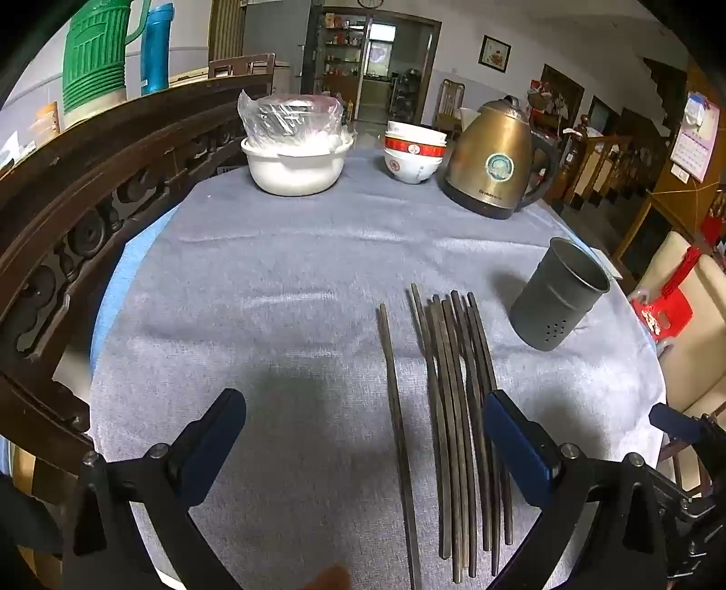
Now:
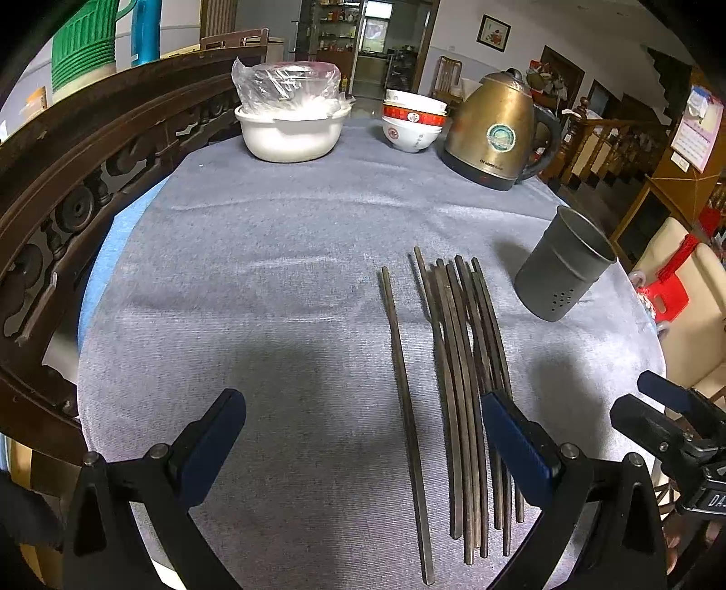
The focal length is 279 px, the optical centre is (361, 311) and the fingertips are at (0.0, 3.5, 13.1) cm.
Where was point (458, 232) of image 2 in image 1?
[455, 266]
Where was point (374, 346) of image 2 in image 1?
[370, 380]
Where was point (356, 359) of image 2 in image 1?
[353, 392]
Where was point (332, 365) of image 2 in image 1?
[331, 397]
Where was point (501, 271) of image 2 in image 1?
[497, 303]
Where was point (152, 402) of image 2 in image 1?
[162, 425]
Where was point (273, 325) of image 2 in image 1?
[276, 359]
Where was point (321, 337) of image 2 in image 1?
[321, 371]
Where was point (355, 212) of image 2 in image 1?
[356, 248]
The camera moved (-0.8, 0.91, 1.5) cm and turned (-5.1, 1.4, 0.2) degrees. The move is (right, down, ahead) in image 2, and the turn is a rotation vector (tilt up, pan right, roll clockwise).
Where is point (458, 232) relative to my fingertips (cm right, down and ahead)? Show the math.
Match in image 1: (455, 266)
Lens distortion: small
Without the rotation = (455, 266) rotated by (5.1, -1.4, -0.2) degrees = (449, 240)
Shift in x = 449 - 458 = -9 px, too small to triangulate
Depth by eye ~ 32.7 cm
Right of the camera ~ 12.2 cm
Down from the camera ~ -10.0 cm
From the fingertips = (right, down, depth) - fingertips = (12.2, -10.0, 32.7) - (0.0, 3.5, 13.1) = (12.2, -13.5, 19.6) cm
Is that point where the fingertips would close? no
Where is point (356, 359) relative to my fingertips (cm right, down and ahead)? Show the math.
Match in image 1: (353, 392)
Lens distortion: small
Without the rotation = (353, 392) rotated by (5.1, -1.4, -0.2) degrees = (347, 366)
Shift in x = 347 - 356 = -9 px, too small to triangulate
Depth by eye ~ 20.7 cm
Right of the camera = (x - centre x) * depth / focal length = (356 - 361) * 20.7 / 279 = -0.4 cm
Down from the camera = (y - centre y) * depth / focal length = (359 - 311) * 20.7 / 279 = 3.6 cm
From the fingertips = (right, down, depth) - fingertips = (-0.4, 3.6, 20.7) - (0.0, 3.5, 13.1) = (-0.4, 0.1, 7.6) cm
Is that point where the fingertips would close? no
